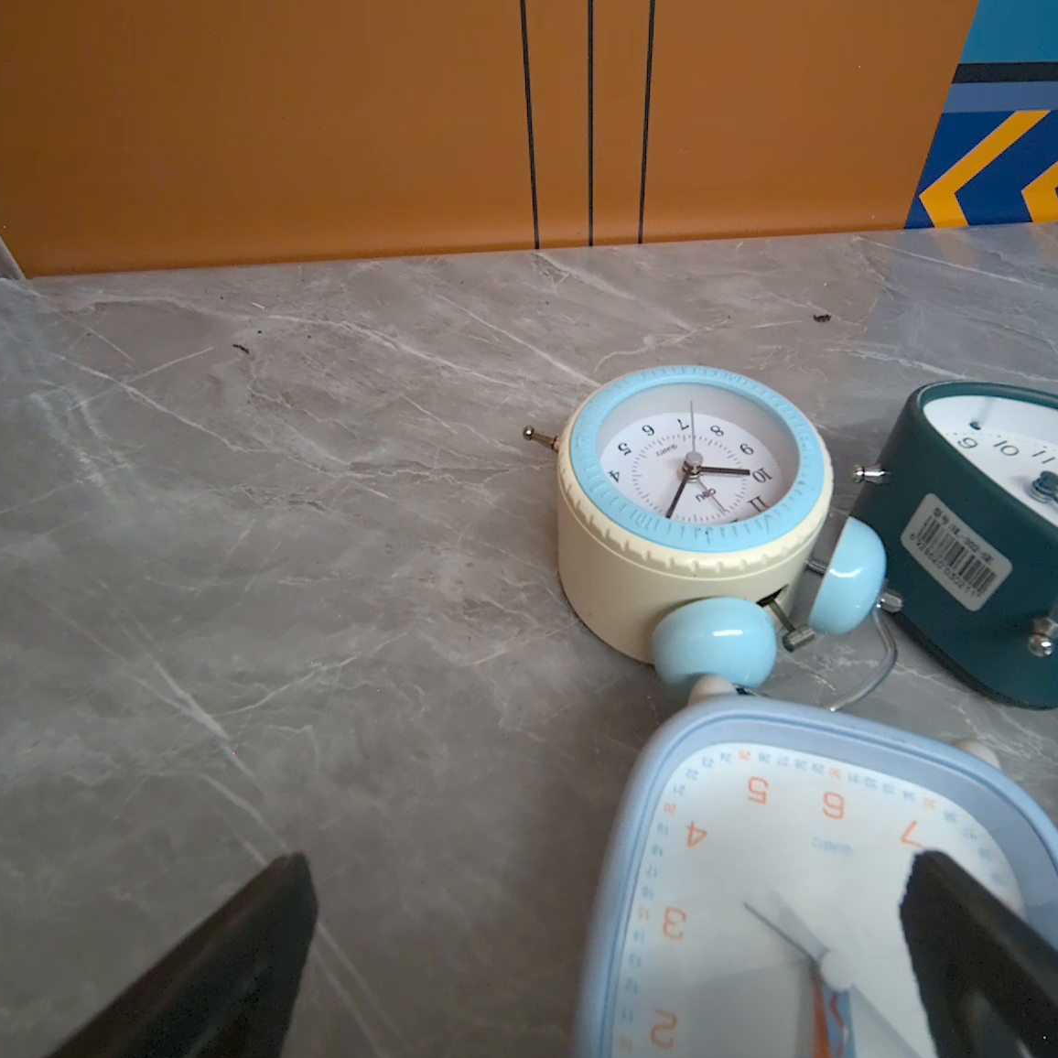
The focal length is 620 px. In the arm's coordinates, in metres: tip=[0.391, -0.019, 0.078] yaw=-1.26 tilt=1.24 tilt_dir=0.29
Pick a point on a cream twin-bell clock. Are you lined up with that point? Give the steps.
Cream twin-bell clock: pixel (691, 514)
Going straight down, the gripper lands at: (612, 935)
Offset right in the image ~ 0.023 m
Offset up in the image ~ 0.098 m
Image right, in the arm's axes = (cos(yaw), sin(yaw)) = (cos(-1.26), sin(-1.26)) = (0.306, -0.952)
Image up, in the arm's axes = (-sin(yaw), cos(yaw)) = (0.952, 0.306)
Move = offset right * image right + offset up * image up = 0.023 * (0.306, -0.952) + 0.098 * (0.952, 0.306) = (0.100, 0.008) m
Target = tip + move = (0.391, -0.019) + (0.100, 0.008) = (0.491, -0.011) m
Length of the move = sqrt(0.100**2 + 0.008**2) = 0.100 m
Lined up (within 0.02 m)? 0.100 >= 0.02, so no
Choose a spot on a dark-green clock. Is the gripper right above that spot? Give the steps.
Dark-green clock: pixel (1027, 553)
Going straight down, the gripper lands at: (612, 935)
Offset right in the image ~ 0.110 m
Offset up in the image ~ 0.079 m
Image right, in the arm's axes = (cos(yaw), sin(yaw)) = (cos(-1.26), sin(-1.26)) = (0.306, -0.952)
Image up, in the arm's axes = (-sin(yaw), cos(yaw)) = (0.952, 0.306)
Move = offset right * image right + offset up * image up = 0.110 * (0.306, -0.952) + 0.079 * (0.952, 0.306) = (0.109, -0.081) m
Target = tip + move = (0.391, -0.019) + (0.109, -0.081) = (0.500, -0.100) m
Length of the move = sqrt(0.109**2 + (-0.081)**2) = 0.136 m
Lined up (within 0.02 m)? 0.136 >= 0.02, so no
